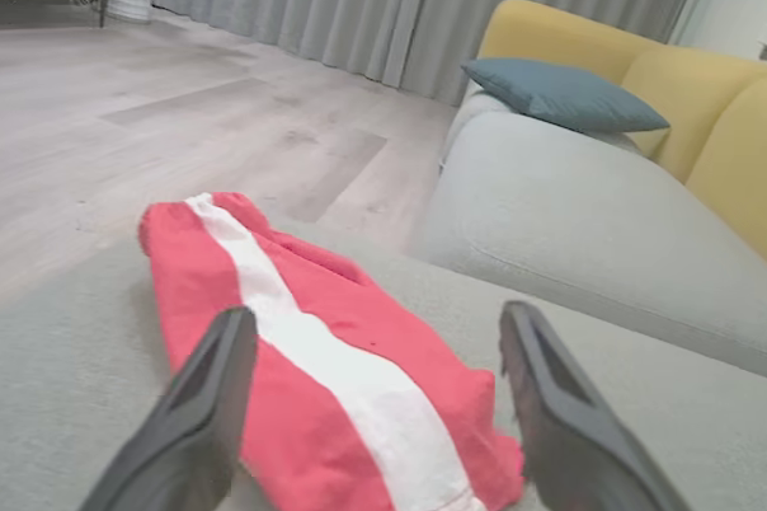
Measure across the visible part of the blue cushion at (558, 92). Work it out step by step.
True size ≈ 62.1 cm
Edges: (469, 63), (663, 128)
Size in pixels = √((663 - 469)² + (128 - 63)²) = 205 px
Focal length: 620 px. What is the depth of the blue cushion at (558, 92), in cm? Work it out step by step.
Depth = focal length × true size / size in pixels = 620 × 62.1 / 205 = 187.8 cm
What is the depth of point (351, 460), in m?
0.262
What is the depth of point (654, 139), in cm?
194.6
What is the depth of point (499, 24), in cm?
291.1
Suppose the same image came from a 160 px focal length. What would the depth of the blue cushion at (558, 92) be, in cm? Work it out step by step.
Depth = focal length × true size / size in pixels = 160 × 62.1 / 205 = 48.5 cm
